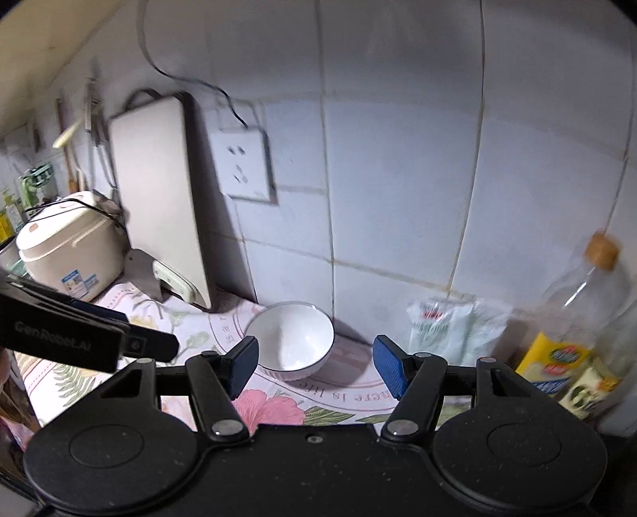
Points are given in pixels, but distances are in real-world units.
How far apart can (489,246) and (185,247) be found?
425 millimetres

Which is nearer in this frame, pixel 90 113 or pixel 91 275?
pixel 90 113

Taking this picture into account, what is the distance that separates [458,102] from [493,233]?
12.8 centimetres

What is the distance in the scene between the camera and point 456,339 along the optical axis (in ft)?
0.98

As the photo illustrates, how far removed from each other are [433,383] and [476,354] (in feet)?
0.89

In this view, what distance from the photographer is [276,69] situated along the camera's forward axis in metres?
0.25

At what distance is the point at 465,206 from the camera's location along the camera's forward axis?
9.86 inches

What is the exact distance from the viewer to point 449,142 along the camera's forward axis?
0.22 meters

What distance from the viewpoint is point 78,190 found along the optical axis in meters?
0.65

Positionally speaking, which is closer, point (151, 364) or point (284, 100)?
point (151, 364)

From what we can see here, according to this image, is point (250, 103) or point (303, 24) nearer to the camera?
point (303, 24)

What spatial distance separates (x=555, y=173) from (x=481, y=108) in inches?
3.41

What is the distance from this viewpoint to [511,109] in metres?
0.18

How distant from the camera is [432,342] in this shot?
30.9 cm

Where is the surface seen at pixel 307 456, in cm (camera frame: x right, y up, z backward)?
(-0.1, -3.5, -5.1)

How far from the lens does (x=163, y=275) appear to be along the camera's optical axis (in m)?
0.49

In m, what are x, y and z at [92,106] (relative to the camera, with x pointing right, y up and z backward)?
(-0.461, 0.353, -0.408)
